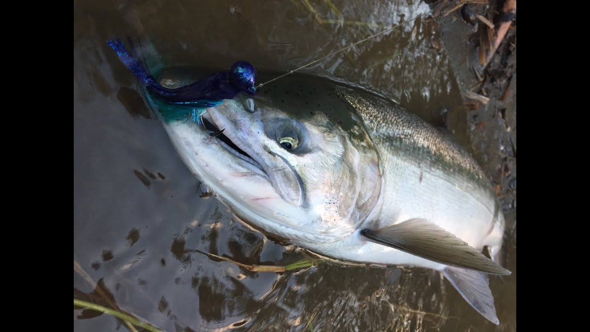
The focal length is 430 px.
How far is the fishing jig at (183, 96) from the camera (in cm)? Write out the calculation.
Edge pixels: (110, 46), (256, 71)
Real span ≈ 8.5 cm
Apparent span = √((256 - 110)² + (71 - 46)²) = 148 px
Depth = focal length · real span / apparent span = 430 · 8.5 / 148 = 24.7 cm
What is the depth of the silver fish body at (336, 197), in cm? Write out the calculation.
Edge pixels: (162, 122), (499, 253)
Real span ≈ 25.5 cm
Apparent span = √((499 - 162)² + (253 - 122)²) = 362 px
Depth = focal length · real span / apparent span = 430 · 25.5 / 362 = 30.3 cm
